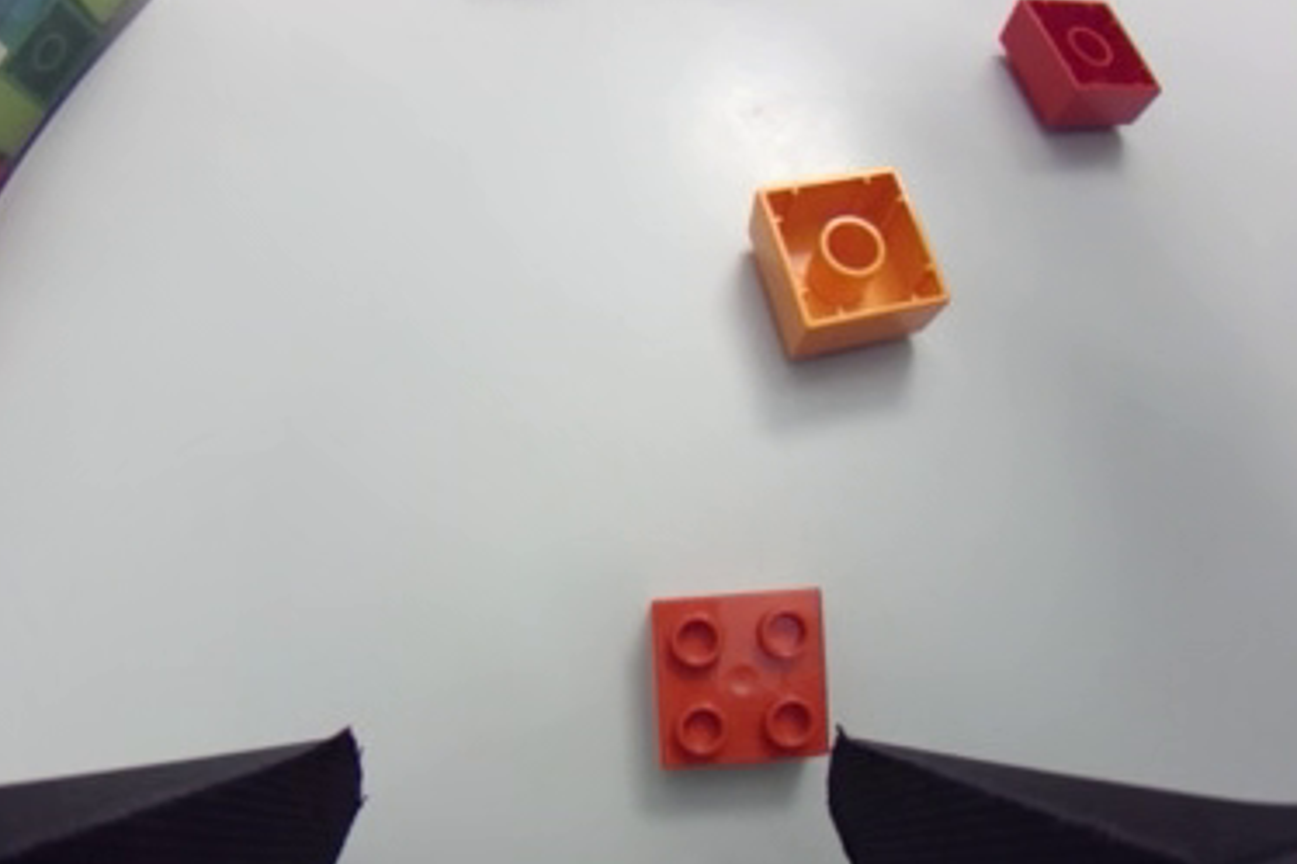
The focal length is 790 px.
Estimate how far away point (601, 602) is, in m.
0.162
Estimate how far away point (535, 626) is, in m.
0.162
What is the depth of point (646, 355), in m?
0.164
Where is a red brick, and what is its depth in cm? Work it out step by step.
Pixel: (736, 681)
Edges: (652, 686), (824, 673)
Size in pixels = √((824 - 652)² + (686 - 673)²) = 172 px
True size ≈ 3.2 cm
Distance from the camera = focal length · true size / size in pixels = 790 · 3.2 / 172 = 14.7 cm
